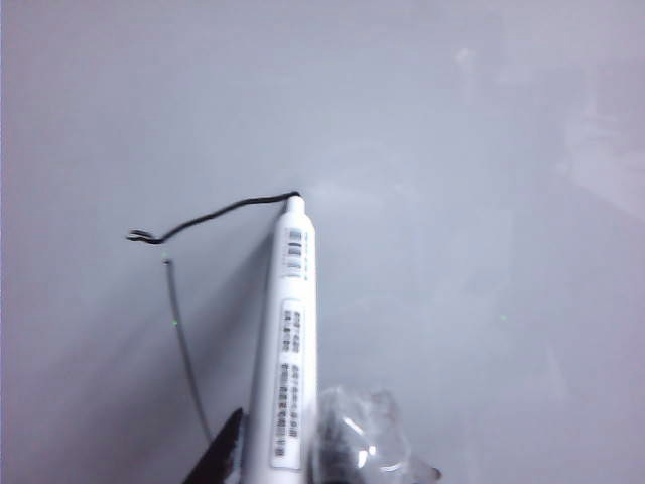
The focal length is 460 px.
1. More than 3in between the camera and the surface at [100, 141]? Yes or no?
Yes.
